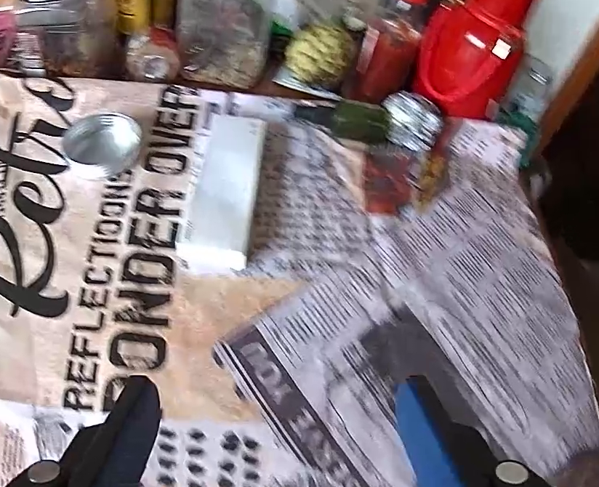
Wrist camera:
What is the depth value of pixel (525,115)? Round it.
70 cm
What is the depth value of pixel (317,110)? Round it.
41 cm
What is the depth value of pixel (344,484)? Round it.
24 cm
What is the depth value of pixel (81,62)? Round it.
36 cm
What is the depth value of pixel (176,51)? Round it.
41 cm
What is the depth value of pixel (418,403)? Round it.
10 cm
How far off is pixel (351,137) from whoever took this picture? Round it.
42 cm
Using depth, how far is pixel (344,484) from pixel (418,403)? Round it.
18 cm
